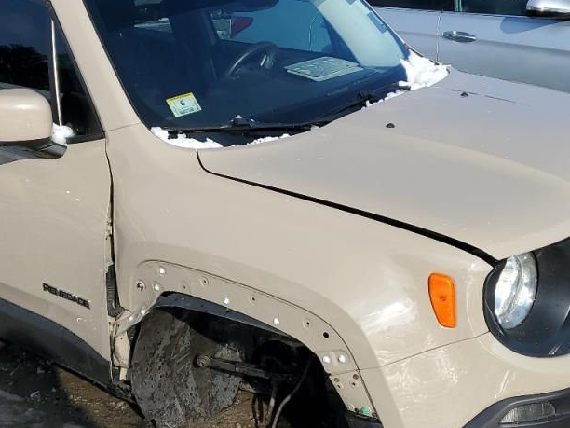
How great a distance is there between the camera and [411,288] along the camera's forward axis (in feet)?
8.76

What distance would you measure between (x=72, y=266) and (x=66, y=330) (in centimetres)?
29

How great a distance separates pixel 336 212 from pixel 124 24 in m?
1.23

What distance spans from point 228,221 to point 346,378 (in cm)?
61

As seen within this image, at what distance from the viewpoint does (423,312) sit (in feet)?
8.74

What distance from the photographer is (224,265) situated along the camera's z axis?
2.91m

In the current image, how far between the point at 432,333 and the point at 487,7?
18.1 ft

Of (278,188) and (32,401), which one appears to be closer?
(278,188)

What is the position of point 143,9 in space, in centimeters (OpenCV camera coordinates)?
(-54, -78, 358)

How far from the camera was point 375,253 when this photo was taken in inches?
106

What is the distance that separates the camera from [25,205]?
3.56 meters

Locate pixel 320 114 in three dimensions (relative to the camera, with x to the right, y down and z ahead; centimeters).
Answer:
(13, -37, 351)

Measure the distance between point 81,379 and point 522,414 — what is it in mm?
2249

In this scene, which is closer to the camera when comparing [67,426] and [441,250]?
[441,250]

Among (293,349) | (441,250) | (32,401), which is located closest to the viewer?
(441,250)

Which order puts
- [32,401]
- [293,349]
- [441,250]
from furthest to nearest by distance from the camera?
[32,401]
[293,349]
[441,250]

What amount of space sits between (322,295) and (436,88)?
1.53m

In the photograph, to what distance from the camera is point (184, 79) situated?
11.4 feet

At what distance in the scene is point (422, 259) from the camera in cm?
267

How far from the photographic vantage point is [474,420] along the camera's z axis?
2719 mm

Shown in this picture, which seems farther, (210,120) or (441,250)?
(210,120)

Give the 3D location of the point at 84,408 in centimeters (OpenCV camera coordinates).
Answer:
(-87, 85, 405)

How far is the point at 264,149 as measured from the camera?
10.4 feet
